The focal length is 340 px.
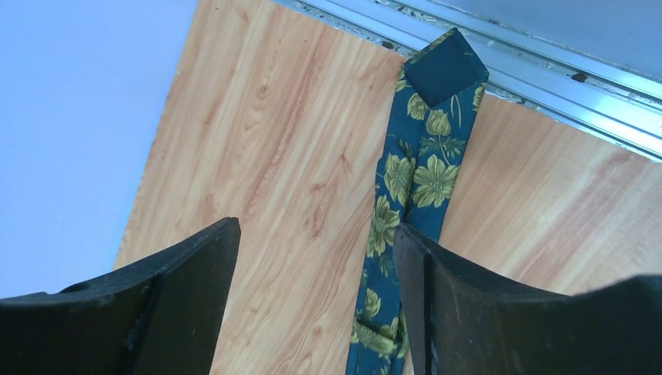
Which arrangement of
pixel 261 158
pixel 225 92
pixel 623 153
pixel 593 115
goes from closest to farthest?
pixel 623 153 < pixel 593 115 < pixel 261 158 < pixel 225 92

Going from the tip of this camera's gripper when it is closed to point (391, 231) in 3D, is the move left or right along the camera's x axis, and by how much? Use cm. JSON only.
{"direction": "right", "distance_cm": 5.8}

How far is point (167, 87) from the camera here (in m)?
0.44

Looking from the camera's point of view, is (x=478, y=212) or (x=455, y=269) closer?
(x=455, y=269)

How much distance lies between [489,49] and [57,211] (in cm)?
51.6

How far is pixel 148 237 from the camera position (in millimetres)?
471

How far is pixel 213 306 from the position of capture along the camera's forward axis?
11.7 cm

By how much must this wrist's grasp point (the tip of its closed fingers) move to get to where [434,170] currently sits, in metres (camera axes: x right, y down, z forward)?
(0.090, -0.030, 0.114)

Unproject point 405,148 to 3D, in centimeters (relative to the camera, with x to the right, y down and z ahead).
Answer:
(6.4, -3.0, 27.4)

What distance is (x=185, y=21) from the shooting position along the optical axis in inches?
16.10

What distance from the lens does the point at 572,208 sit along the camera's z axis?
0.22 meters

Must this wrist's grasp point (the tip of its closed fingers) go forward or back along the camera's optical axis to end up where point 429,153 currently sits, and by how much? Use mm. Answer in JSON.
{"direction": "forward", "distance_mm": 115}

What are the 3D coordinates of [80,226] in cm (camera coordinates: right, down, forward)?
(-33.6, 5.6, 45.0)

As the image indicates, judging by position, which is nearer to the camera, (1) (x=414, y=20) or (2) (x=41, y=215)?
(1) (x=414, y=20)

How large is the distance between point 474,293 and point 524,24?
286 mm

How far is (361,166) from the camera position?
30.2 cm

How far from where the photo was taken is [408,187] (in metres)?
0.27

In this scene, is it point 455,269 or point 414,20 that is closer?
point 455,269

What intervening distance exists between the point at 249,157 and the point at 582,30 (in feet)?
1.03

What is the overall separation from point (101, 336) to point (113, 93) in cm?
41.4

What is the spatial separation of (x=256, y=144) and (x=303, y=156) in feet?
0.21

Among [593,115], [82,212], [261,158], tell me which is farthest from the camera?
[82,212]

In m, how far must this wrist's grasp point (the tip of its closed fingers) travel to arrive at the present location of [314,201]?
0.18

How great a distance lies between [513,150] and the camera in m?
0.24

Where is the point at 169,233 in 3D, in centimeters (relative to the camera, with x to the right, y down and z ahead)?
(-21.1, 6.5, 44.5)

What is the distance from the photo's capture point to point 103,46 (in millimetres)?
357

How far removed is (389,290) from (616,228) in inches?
6.24
